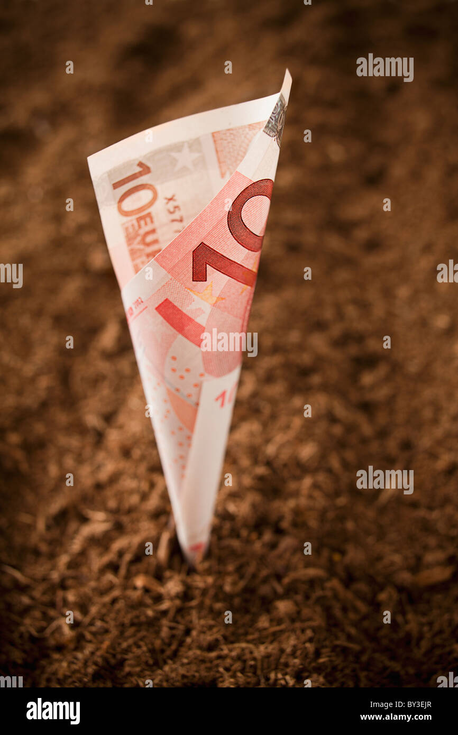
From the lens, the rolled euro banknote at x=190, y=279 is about 153 mm away.
